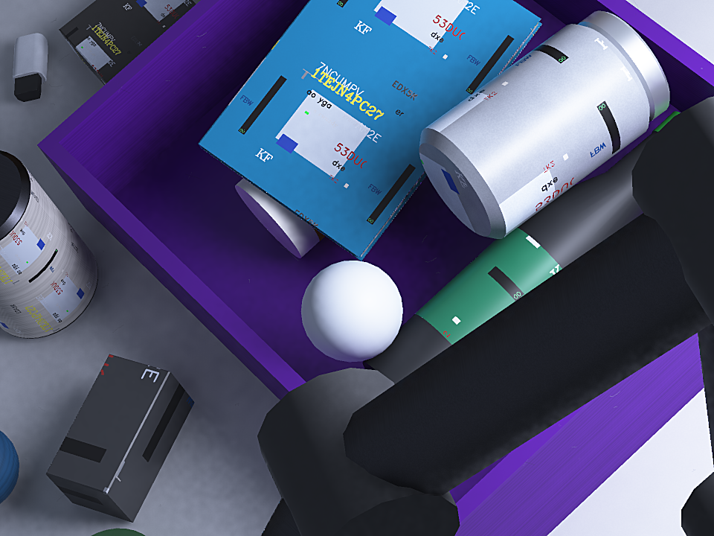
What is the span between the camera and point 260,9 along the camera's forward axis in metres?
1.629

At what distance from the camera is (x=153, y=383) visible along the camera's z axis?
151.0 cm

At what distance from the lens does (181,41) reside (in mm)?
1600

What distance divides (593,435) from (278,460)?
1.032ft

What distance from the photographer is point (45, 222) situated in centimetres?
154.5

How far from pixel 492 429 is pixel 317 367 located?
47.8 cm

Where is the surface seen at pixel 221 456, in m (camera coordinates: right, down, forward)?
(-0.080, 0.111, 1.517)

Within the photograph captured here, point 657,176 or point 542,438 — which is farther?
point 542,438

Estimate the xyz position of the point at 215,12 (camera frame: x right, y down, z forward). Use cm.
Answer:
(-8.8, -15.9, 160.4)

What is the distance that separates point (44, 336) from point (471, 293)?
30.3 cm

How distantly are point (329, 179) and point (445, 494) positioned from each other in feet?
1.450

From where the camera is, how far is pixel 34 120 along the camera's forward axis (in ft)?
5.580

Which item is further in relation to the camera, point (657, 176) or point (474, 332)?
point (474, 332)

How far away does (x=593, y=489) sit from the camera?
4.674ft

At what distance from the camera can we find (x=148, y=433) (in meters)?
1.505

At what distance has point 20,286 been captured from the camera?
155.4 centimetres

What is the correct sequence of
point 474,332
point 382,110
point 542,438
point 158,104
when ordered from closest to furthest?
point 474,332 < point 542,438 < point 382,110 < point 158,104
